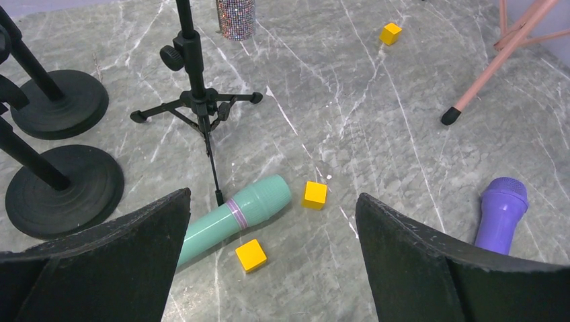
[request] Should you shift left or right to be lined up with the teal-green microphone at pixel (264, 197)? Return JSON.
[reply] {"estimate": "left"}
[request] The gripper tips — how far from the round stand at pixel (50, 214)? [cm] Round it. Return JSON.
[reply] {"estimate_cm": 29}
[request] Project the fingertip-to-teal-green microphone at pixel (264, 197) vector onto the approach axis: how long is it? [cm] Round it. Return JSON.
[reply] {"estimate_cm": 9}
